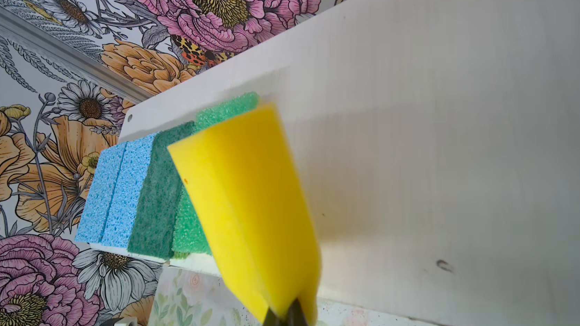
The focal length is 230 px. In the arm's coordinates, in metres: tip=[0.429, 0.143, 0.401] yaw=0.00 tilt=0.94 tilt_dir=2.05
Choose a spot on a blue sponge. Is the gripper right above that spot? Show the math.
Blue sponge: at (97, 206)
Spot straight below the gripper: (327, 296)
Offset right in the image ≈ -0.299 m
Offset up in the image ≈ 0.077 m
Image right, in the arm's axes = (cos(yaw), sin(yaw)) = (cos(0.00), sin(0.00)) = (1.000, 0.000)
Image up, in the arm's axes = (-sin(yaw), cos(yaw)) = (0.000, 1.000)
Move = offset right * image right + offset up * image up = -0.299 * (1.000, 0.000) + 0.077 * (0.000, 1.000) = (-0.299, 0.077) m
Target = tip + move = (0.429, 0.143) + (-0.299, 0.077) = (0.130, 0.220) m
Length of the move = sqrt((-0.299)^2 + 0.077^2) = 0.309 m
Lined up (within 0.02 m)? 0.309 >= 0.02, so no
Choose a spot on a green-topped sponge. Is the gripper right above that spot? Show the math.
Green-topped sponge: at (189, 241)
Spot straight below the gripper: (327, 296)
Offset right in the image ≈ -0.102 m
Offset up in the image ≈ 0.030 m
Image right, in the arm's axes = (cos(yaw), sin(yaw)) = (cos(0.00), sin(0.00)) = (1.000, 0.000)
Image up, in the arm's axes = (-sin(yaw), cos(yaw)) = (0.000, 1.000)
Move = offset right * image right + offset up * image up = -0.102 * (1.000, 0.000) + 0.030 * (0.000, 1.000) = (-0.102, 0.030) m
Target = tip + move = (0.429, 0.143) + (-0.102, 0.030) = (0.327, 0.173) m
Length of the move = sqrt((-0.102)^2 + 0.030^2) = 0.106 m
Lined up (within 0.02 m)? 0.106 >= 0.02, so no
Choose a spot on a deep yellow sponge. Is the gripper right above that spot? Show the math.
Deep yellow sponge: at (222, 150)
Spot straight below the gripper: (327, 296)
Offset right in the image ≈ 0.003 m
Offset up in the image ≈ 0.048 m
Image right, in the arm's axes = (cos(yaw), sin(yaw)) = (cos(0.00), sin(0.00)) = (1.000, 0.000)
Image up, in the arm's axes = (-sin(yaw), cos(yaw)) = (0.000, 1.000)
Move = offset right * image right + offset up * image up = 0.003 * (1.000, 0.000) + 0.048 * (0.000, 1.000) = (0.003, 0.048) m
Target = tip + move = (0.429, 0.143) + (0.003, 0.048) = (0.432, 0.191) m
Length of the move = sqrt(0.003^2 + 0.048^2) = 0.048 m
Lined up (within 0.02 m)? 0.048 >= 0.02, so no
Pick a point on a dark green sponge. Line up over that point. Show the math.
Dark green sponge: at (150, 241)
Spot straight below the gripper: (327, 296)
Offset right in the image ≈ -0.157 m
Offset up in the image ≈ 0.032 m
Image right, in the arm's axes = (cos(yaw), sin(yaw)) = (cos(0.00), sin(0.00)) = (1.000, 0.000)
Image up, in the arm's axes = (-sin(yaw), cos(yaw)) = (0.000, 1.000)
Move = offset right * image right + offset up * image up = -0.157 * (1.000, 0.000) + 0.032 * (0.000, 1.000) = (-0.157, 0.032) m
Target = tip + move = (0.429, 0.143) + (-0.157, 0.032) = (0.272, 0.175) m
Length of the move = sqrt((-0.157)^2 + 0.032^2) = 0.160 m
Lined up already (within 0.02 m)? 0.160 >= 0.02, so no
